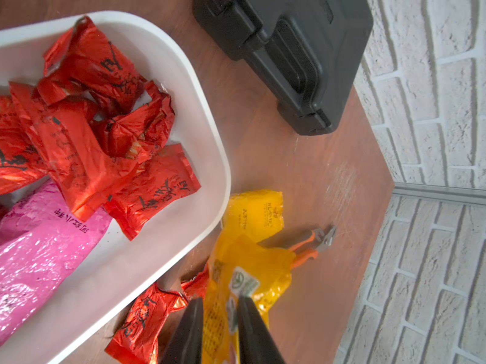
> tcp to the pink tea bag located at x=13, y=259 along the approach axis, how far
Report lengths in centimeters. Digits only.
4
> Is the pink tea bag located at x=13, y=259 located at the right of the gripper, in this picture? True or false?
False
